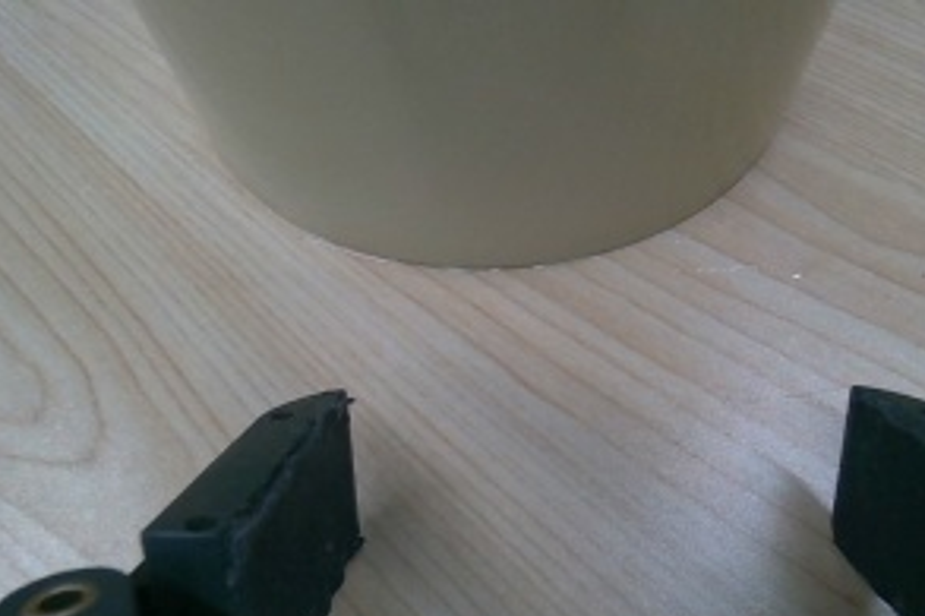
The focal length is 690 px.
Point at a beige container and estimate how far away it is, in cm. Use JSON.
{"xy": [465, 134], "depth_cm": 10.0}
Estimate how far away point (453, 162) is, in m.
0.105
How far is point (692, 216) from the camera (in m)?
0.134
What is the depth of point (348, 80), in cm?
9.4
